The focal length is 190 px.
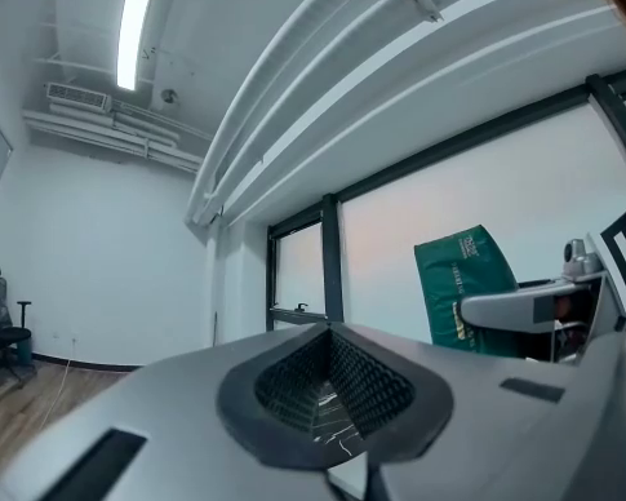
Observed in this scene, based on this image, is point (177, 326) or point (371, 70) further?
point (177, 326)

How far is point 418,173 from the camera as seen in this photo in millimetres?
963

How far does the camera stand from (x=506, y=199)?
23.95 inches

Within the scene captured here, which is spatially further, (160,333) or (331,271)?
(160,333)

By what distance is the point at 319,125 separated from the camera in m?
1.004

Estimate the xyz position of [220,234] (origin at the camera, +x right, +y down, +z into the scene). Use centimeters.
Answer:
(-134.1, -21.5, 268.6)

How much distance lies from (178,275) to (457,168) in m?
3.081

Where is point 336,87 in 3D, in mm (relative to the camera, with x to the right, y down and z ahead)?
(110, -867, 825)

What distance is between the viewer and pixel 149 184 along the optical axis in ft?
7.145

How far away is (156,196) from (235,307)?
1.899 metres

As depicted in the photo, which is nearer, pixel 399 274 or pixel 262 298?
pixel 399 274

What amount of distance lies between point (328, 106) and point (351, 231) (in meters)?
0.802

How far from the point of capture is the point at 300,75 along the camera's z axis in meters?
0.692

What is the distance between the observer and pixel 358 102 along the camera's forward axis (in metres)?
0.832

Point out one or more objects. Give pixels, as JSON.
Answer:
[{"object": "packet", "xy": [465, 291]}]

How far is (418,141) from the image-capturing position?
825 mm

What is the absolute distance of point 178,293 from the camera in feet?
7.678

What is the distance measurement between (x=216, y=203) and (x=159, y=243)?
1.160m
